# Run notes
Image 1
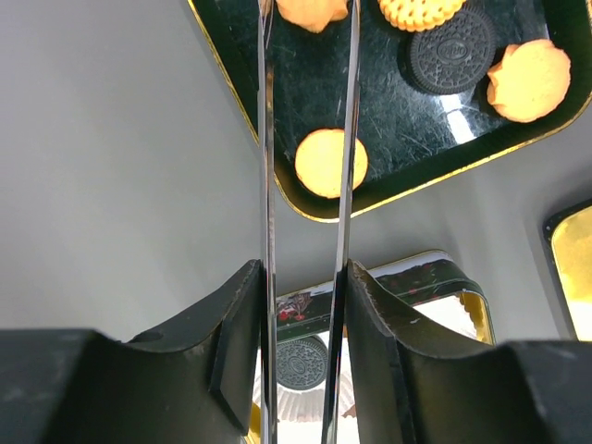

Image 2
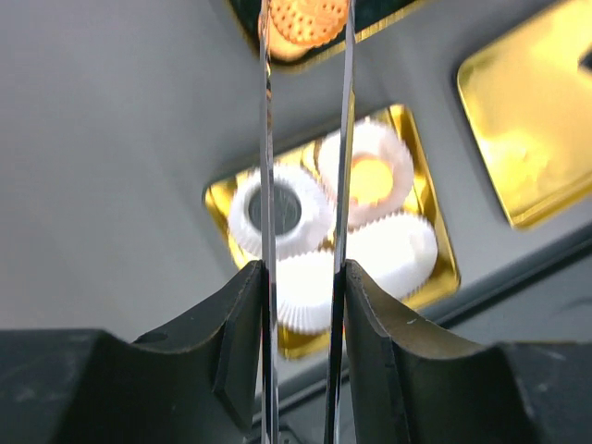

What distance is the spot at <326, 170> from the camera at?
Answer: 29.7 cm.
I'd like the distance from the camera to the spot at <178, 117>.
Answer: 29.7 cm.
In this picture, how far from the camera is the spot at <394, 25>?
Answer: 29.7 cm.
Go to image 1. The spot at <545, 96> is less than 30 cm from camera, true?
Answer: Yes.
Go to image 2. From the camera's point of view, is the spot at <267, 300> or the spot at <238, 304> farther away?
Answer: The spot at <267, 300>.
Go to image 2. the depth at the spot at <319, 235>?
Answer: 31.4 cm.
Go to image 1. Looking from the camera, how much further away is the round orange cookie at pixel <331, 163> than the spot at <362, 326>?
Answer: 12.3 cm.
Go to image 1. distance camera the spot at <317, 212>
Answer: 22.2 cm.
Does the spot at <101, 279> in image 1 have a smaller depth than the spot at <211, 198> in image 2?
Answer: Yes.
